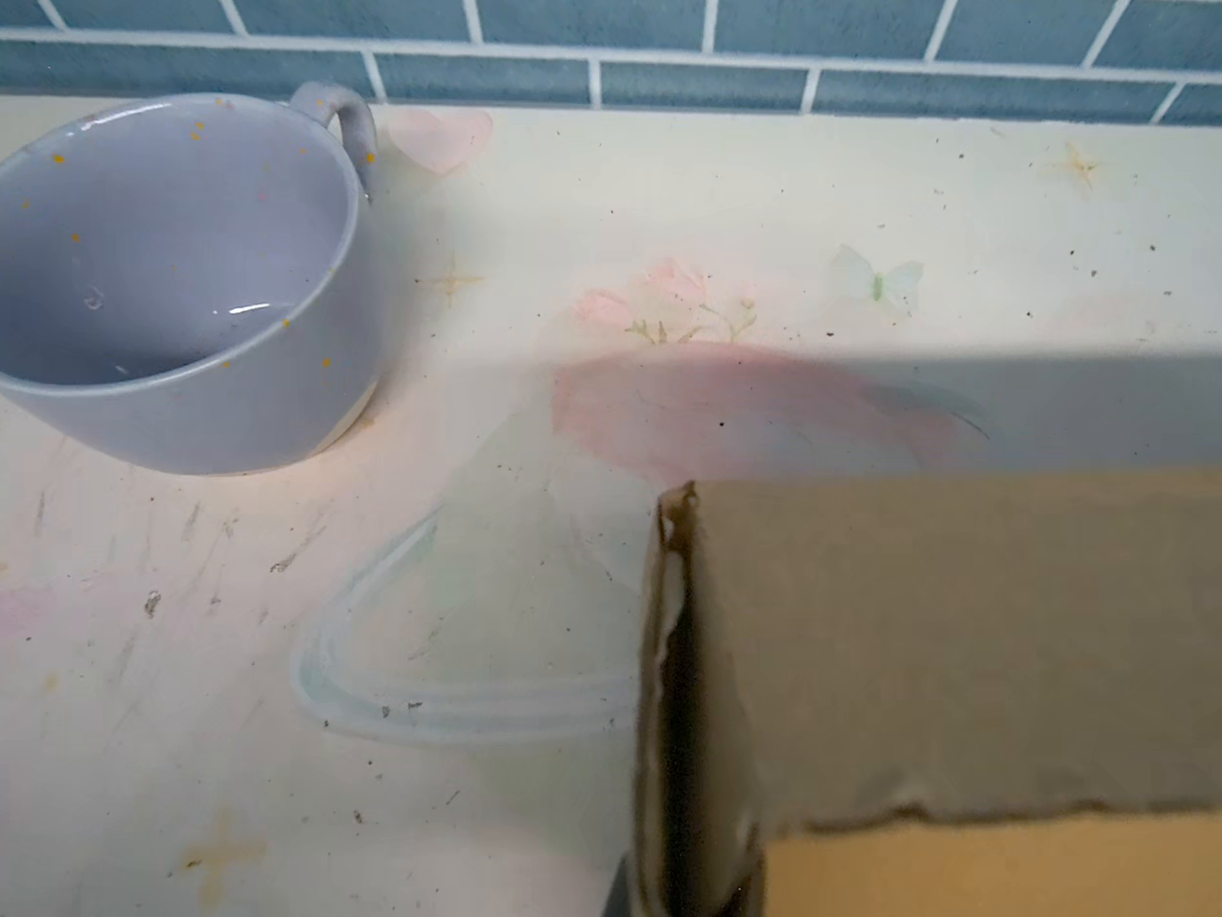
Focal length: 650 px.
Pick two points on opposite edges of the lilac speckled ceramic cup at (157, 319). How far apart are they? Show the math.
Actual size ≈ 12.4 cm
Opposite edges: (137, 102), (171, 470)
Size in the image = √((171 − 137)² + (470 − 102)²) = 370 px
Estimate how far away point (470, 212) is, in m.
0.312
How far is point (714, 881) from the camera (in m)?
0.060
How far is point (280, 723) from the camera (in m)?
0.205
